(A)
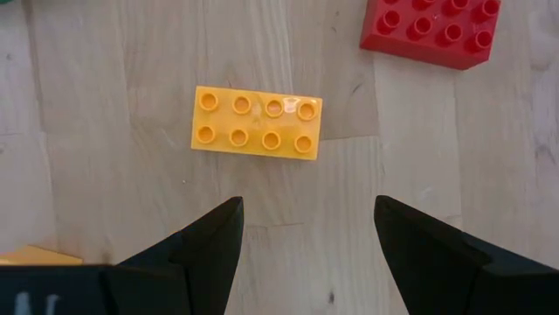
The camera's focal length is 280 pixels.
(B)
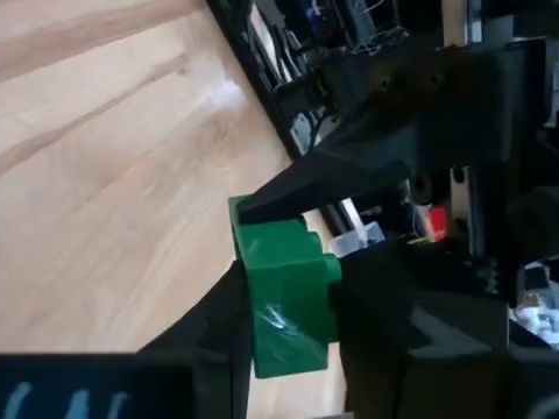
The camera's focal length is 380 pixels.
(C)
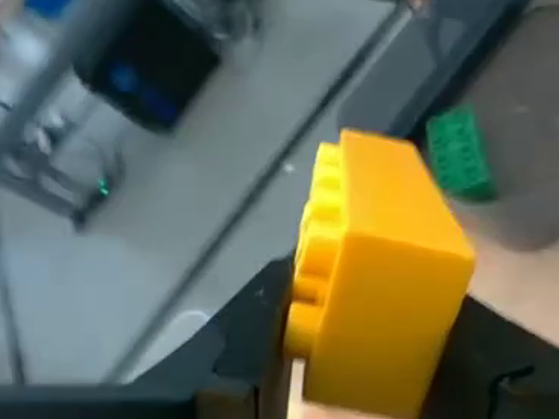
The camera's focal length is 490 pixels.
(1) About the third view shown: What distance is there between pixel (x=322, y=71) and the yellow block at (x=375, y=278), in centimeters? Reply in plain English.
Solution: Around 197.5 cm, point to point.
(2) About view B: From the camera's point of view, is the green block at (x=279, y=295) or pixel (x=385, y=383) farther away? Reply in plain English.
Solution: the green block at (x=279, y=295)
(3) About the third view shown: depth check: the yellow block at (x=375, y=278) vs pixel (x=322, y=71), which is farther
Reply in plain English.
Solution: It would be pixel (x=322, y=71).
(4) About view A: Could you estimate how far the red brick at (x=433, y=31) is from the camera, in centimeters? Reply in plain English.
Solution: It's roughly 14.3 cm from the lens.
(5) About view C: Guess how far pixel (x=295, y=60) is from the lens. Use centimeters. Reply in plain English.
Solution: Roughly 210.8 cm.
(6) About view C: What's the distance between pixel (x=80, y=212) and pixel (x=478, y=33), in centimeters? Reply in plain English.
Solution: Close to 261.1 cm.
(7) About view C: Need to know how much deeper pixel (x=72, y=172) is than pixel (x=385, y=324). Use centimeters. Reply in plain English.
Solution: My estimate is 277.9 cm.
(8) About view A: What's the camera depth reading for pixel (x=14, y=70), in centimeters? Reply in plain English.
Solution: The camera is 15.2 cm from pixel (x=14, y=70).
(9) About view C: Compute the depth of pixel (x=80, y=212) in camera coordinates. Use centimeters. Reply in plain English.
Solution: The camera is 266.1 cm from pixel (x=80, y=212).
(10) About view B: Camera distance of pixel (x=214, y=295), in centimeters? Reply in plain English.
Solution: I'd estimate 8.0 cm.
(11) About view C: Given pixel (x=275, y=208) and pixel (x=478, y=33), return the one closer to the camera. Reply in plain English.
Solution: Looks like pixel (x=478, y=33).
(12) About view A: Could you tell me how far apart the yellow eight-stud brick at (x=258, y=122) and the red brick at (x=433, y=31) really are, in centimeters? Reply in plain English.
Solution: That's roughly 10.1 cm.
